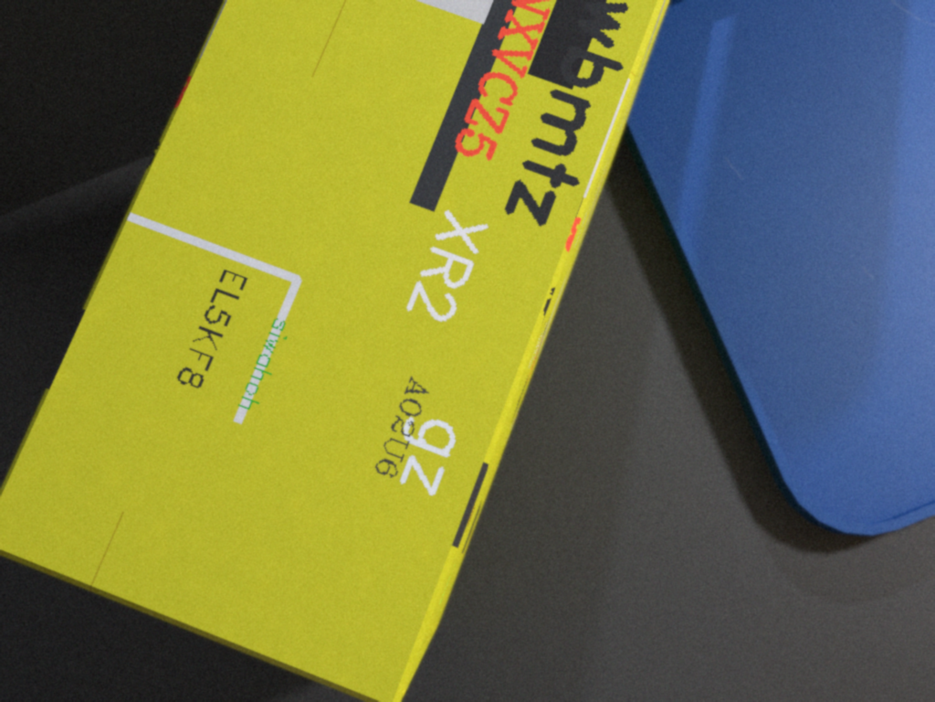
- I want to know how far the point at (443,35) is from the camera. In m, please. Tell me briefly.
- Estimated at 0.161 m.
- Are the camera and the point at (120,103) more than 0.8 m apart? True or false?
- False
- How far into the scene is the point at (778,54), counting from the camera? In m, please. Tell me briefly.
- Looks like 0.386 m.
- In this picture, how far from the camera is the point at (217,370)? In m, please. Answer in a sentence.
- The camera is 0.152 m from the point at (217,370).
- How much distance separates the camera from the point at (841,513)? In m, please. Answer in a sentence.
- It's about 0.356 m away.
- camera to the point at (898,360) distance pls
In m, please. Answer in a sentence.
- It's 0.365 m away.
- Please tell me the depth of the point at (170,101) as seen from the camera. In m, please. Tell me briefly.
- Approximately 0.353 m.
